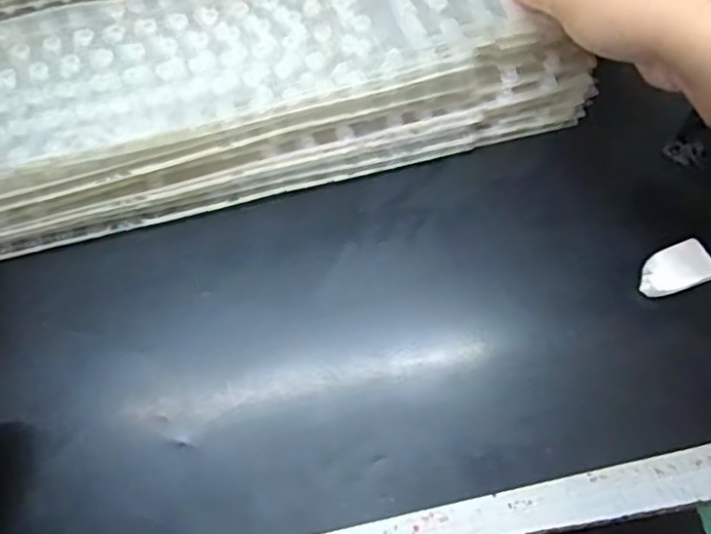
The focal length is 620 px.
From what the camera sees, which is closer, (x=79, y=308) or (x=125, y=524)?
(x=125, y=524)

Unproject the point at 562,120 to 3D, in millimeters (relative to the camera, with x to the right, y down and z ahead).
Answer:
(133, -94, 418)

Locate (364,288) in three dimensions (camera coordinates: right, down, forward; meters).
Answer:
(0.004, 0.013, 0.362)

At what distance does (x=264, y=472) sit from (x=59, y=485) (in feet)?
0.353

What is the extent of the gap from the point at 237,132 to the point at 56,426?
0.629ft

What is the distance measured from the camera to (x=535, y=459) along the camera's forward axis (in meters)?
0.322

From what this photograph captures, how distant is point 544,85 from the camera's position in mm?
405

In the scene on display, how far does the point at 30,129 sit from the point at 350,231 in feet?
0.636

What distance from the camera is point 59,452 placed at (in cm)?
32.0

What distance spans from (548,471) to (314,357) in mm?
134

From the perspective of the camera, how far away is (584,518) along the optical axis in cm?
31.0

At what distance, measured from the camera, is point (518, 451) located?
0.323 meters

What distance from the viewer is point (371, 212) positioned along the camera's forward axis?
1.273 ft

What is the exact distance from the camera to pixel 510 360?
344mm

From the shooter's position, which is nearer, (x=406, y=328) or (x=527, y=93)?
(x=406, y=328)

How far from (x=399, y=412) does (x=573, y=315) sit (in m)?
0.116

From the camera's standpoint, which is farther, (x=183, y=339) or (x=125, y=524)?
(x=183, y=339)

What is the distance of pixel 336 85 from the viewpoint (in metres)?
0.361

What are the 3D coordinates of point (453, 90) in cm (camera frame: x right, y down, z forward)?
(5.8, -10.7, 38.7)

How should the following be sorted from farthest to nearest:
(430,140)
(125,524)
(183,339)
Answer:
(430,140) > (183,339) > (125,524)

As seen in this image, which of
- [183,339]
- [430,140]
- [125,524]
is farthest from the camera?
[430,140]

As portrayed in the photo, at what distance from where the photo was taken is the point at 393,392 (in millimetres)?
334
